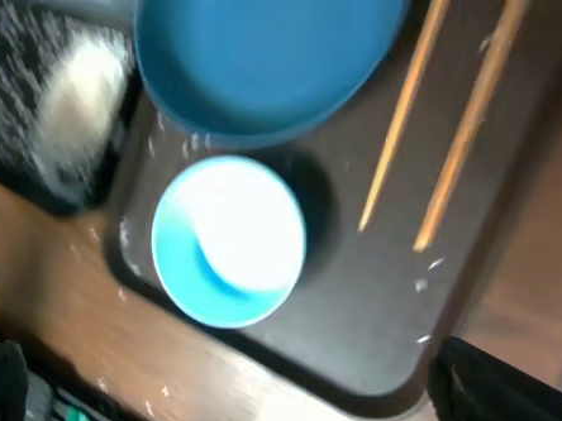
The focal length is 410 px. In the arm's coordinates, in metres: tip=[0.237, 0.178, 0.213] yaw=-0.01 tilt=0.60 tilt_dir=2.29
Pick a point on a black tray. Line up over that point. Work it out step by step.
Black tray: at (379, 298)
Where the gripper would land: (349, 275)
Offset right in the picture ~ 0.020 m
Offset up in the picture ~ -0.016 m
Picture right, in the arm's axes = (cos(yaw), sin(yaw)) = (cos(-0.01), sin(-0.01)) = (1.000, -0.010)
Picture up, in the arm's axes = (-sin(yaw), cos(yaw)) = (0.010, 1.000)
Move = offset right * picture right + offset up * picture up = 0.020 * (1.000, -0.010) + (-0.016) * (0.010, 1.000) = (0.020, -0.016) m
New position = tip + move = (0.237, 0.178) + (0.020, -0.016) = (0.257, 0.162) m
Distance to move = sqrt(0.020**2 + (-0.016)**2) = 0.026 m
Lined up already (within 0.02 m)? 0.026 >= 0.02, so no
